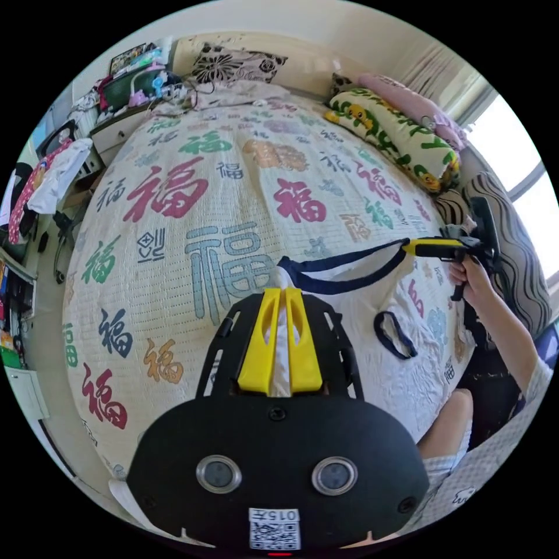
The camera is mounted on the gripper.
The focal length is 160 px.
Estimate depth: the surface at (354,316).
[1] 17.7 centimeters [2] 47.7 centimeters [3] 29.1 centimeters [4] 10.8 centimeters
[3] 29.1 centimeters
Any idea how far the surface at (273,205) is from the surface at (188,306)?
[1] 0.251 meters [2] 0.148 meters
[1] 0.251 meters
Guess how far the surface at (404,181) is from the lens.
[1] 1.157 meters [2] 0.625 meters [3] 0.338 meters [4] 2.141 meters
[2] 0.625 meters
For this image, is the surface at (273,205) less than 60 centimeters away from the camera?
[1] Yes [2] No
[1] Yes
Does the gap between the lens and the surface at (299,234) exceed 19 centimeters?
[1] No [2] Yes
[2] Yes
